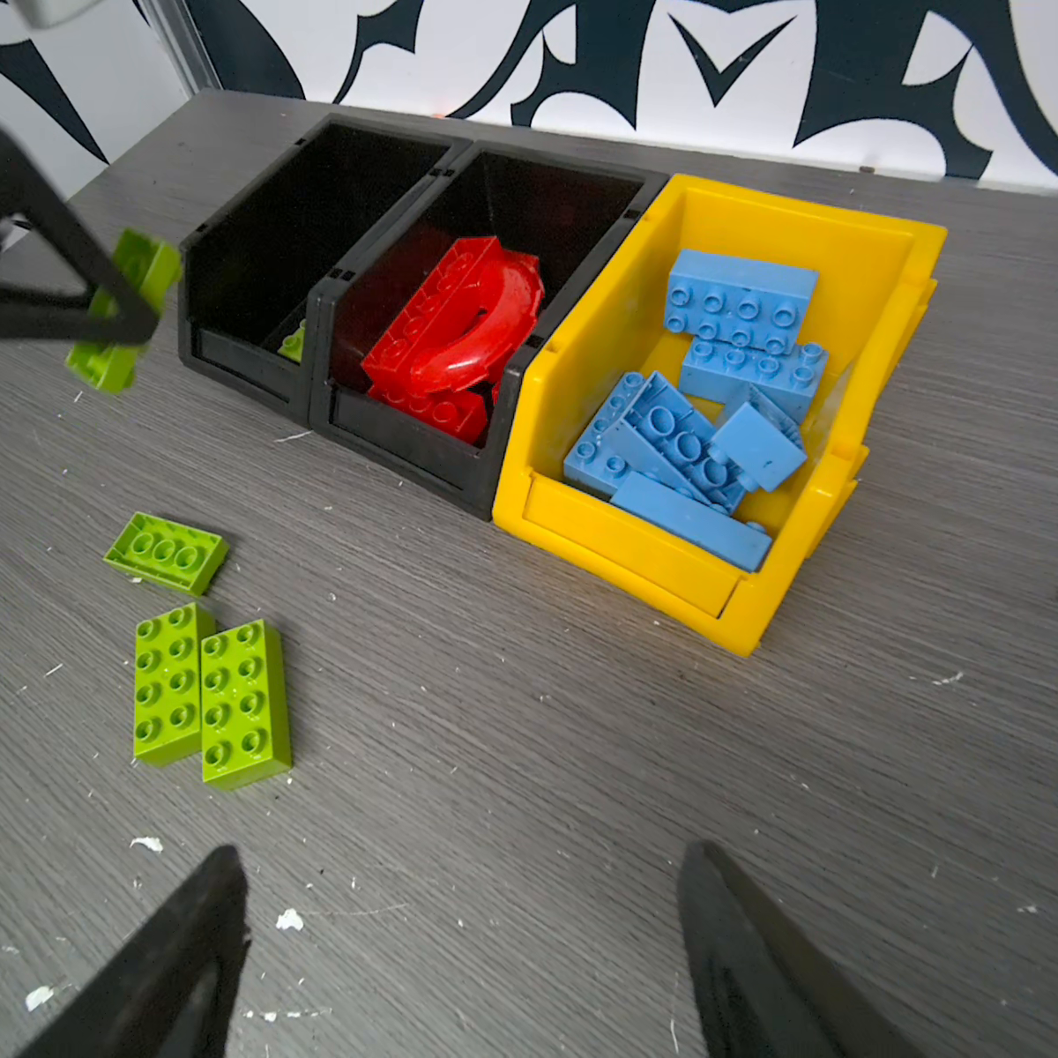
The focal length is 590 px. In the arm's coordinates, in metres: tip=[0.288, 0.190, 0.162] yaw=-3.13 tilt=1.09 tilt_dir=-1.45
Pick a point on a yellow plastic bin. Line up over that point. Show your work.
Yellow plastic bin: pixel (629, 551)
Going straight down, the gripper lands at: (550, 930)
Error right in the image ≈ 0.046 m
Error up in the image ≈ 0.121 m
Image right, in the arm's axes = (cos(yaw), sin(yaw)) = (cos(-3.13), sin(-3.13)) = (-1.000, -0.012)
Image up, in the arm's axes = (-sin(yaw), cos(yaw)) = (0.012, -1.000)
Move = error right * image right + error up * image up = 0.046 * (-1.000, -0.012) + 0.121 * (0.012, -1.000) = (-0.045, -0.122) m
New position = tip + move = (0.288, 0.190) + (-0.045, -0.122) = (0.243, 0.068) m
Length of the move = sqrt((-0.045)^2 + (-0.122)^2) = 0.130 m
Lined up to begin with (within 0.02 m)? 0.130 >= 0.02, so no
